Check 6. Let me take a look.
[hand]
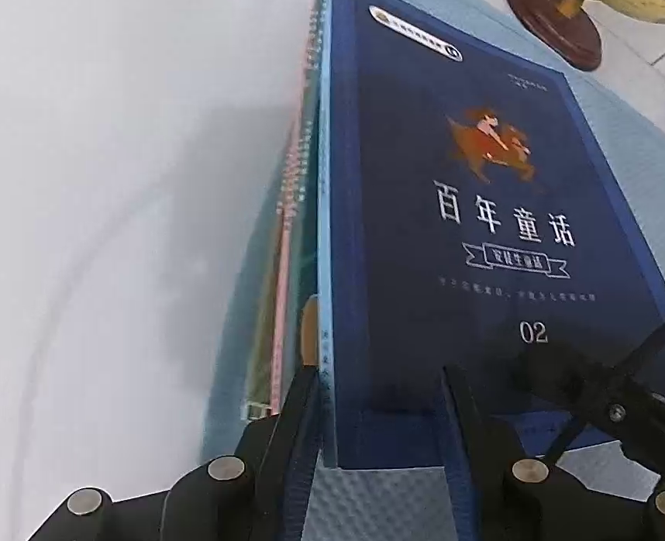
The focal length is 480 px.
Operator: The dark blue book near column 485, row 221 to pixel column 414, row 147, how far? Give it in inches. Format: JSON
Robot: {"estimate_in": 1.5}
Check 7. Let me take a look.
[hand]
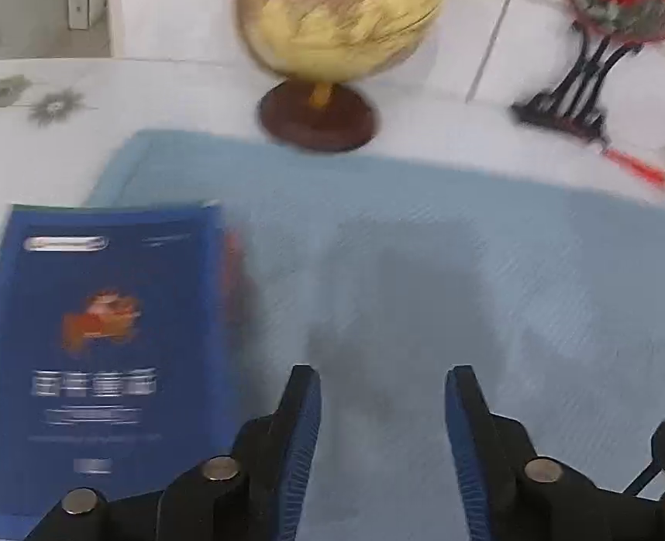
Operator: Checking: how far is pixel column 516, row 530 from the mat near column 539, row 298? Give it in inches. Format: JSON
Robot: {"estimate_in": 14.6}
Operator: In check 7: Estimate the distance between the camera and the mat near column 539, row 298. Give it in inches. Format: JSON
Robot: {"estimate_in": 15.9}
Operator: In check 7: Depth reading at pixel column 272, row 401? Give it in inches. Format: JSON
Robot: {"estimate_in": 12.5}
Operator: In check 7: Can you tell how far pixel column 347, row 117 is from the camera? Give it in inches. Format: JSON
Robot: {"estimate_in": 20.2}
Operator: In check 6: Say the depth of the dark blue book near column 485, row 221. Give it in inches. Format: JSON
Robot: {"estimate_in": 6.8}
